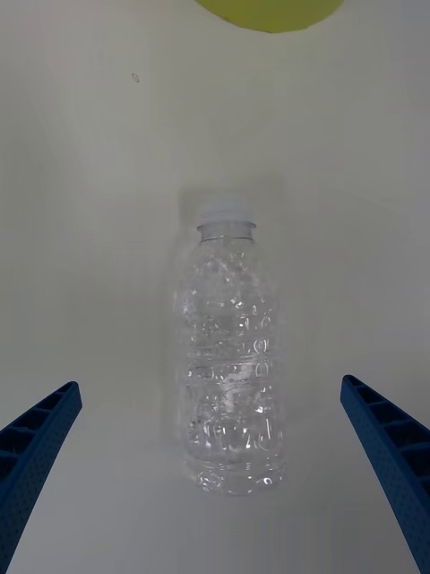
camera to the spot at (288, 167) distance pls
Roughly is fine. 10 in
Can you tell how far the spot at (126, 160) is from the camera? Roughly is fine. 9 in
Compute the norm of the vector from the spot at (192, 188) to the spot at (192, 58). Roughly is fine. 4 in
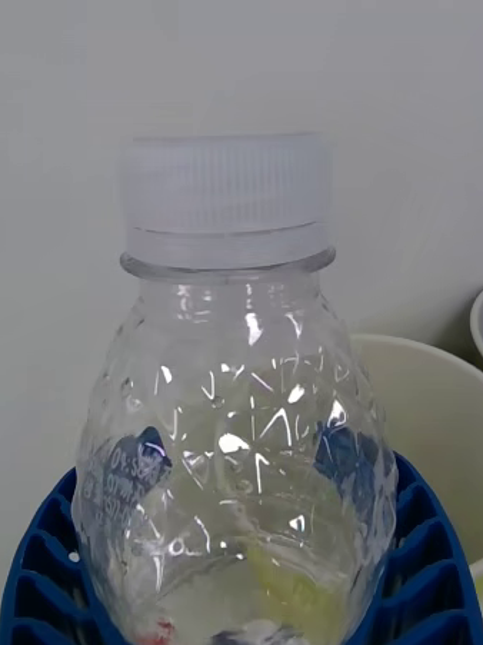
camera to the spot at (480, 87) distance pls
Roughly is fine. 15 in
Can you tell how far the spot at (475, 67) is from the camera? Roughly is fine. 15 in
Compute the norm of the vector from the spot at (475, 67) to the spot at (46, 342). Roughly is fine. 14 in
